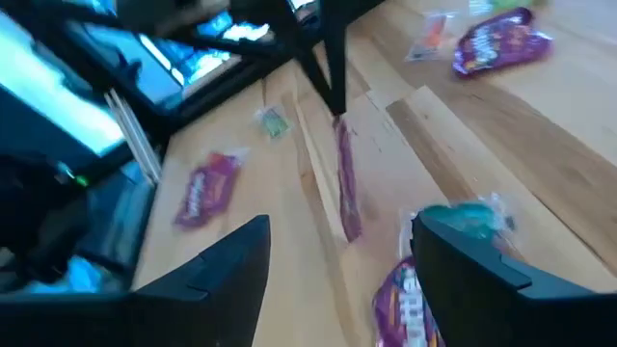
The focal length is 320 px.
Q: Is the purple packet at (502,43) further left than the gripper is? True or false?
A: false
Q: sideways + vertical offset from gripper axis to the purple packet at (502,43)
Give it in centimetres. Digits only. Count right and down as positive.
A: 15.7, -6.7
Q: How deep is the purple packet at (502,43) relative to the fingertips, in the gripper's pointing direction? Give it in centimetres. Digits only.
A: 20.2
